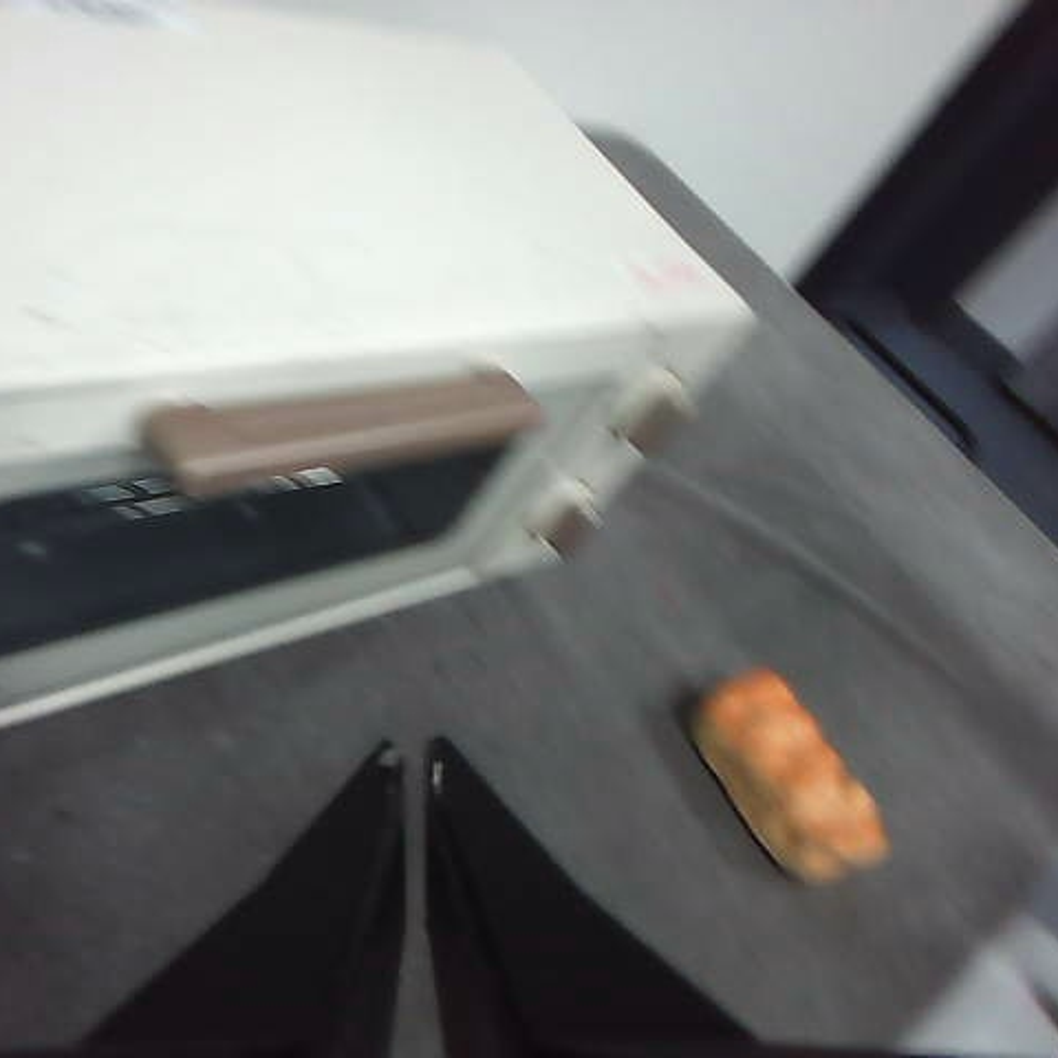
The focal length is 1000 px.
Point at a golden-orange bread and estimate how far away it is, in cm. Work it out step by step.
Position in the image: (807, 810)
Edge pixels: (742, 814), (831, 749)
Size in pixels = sqrt((831 - 742)**2 + (814 - 749)**2) = 110 px
Physical size ~ 5.6 cm
Depth = focal length * physical size / size in pixels = 1000 * 5.6 / 110 = 50.9 cm
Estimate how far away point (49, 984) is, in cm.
34.3
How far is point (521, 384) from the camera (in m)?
0.370
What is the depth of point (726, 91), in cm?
120.3
